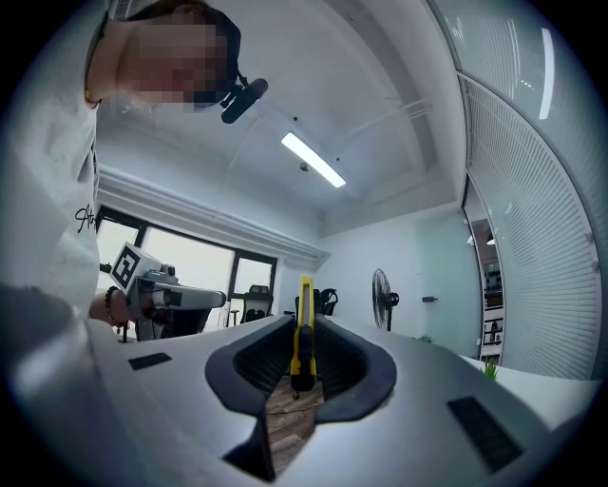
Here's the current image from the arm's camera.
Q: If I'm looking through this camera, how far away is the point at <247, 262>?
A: 279 cm.
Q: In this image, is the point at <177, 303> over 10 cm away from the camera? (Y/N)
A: Y.
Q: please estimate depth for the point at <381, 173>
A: 263 cm.
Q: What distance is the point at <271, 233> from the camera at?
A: 248 cm.
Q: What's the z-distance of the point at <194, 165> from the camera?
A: 204 cm.
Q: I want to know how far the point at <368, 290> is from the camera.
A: 249 cm.
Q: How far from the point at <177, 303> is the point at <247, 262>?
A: 284 cm.
